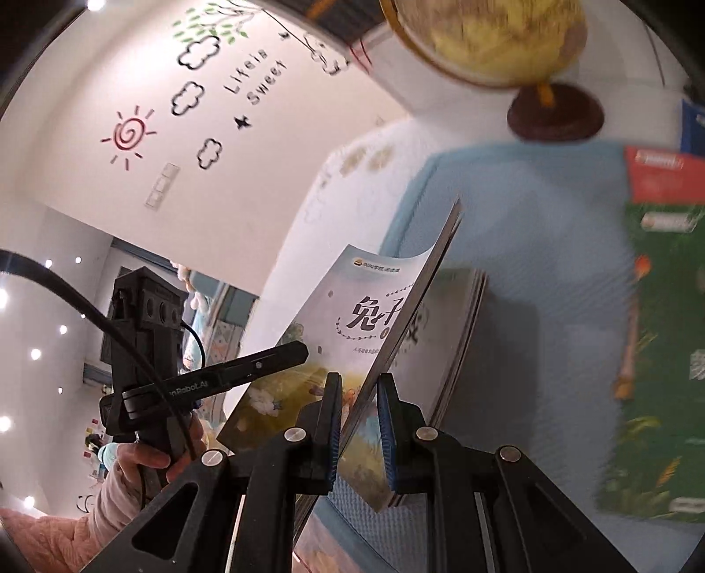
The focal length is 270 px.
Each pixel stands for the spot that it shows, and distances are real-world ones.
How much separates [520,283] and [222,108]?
1.75 m

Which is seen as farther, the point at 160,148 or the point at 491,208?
the point at 160,148

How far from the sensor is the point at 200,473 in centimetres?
6.2

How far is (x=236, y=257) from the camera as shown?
143.3cm

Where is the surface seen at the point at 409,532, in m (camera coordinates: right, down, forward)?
(0.050, 0.204, 0.182)

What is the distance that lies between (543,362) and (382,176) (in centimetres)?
40.1

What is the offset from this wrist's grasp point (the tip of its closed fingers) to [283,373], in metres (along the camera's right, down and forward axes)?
(-0.046, 0.004, 0.035)

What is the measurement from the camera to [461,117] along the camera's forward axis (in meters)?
0.34

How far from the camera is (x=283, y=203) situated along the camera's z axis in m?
1.48

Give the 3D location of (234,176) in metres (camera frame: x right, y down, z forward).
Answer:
(-0.679, -0.745, 1.294)

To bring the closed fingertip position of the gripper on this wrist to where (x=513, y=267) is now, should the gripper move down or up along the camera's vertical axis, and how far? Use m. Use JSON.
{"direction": "up", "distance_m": 0.073}

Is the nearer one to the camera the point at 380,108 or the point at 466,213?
the point at 466,213

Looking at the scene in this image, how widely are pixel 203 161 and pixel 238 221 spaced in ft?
1.40

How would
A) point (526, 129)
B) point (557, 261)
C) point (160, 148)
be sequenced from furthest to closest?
point (160, 148)
point (526, 129)
point (557, 261)

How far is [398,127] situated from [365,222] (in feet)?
0.86

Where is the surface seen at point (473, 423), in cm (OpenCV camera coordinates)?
(9.6, 9.3, 19.1)

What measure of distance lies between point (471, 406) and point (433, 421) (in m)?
0.04

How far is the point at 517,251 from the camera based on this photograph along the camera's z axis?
212 millimetres

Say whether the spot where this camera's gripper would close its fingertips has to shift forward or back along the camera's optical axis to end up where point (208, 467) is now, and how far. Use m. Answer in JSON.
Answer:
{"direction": "back", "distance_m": 0.064}

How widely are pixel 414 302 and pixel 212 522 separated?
0.13 meters

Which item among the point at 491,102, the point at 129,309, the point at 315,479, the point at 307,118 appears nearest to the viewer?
the point at 315,479

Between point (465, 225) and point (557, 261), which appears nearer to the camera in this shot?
point (557, 261)

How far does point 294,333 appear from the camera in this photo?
185mm

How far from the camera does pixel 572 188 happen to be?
0.18 meters

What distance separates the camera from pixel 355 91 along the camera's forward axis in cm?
150.9

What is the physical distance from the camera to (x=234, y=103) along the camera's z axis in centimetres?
116.4

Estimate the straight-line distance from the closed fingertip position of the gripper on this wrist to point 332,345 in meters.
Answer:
0.04
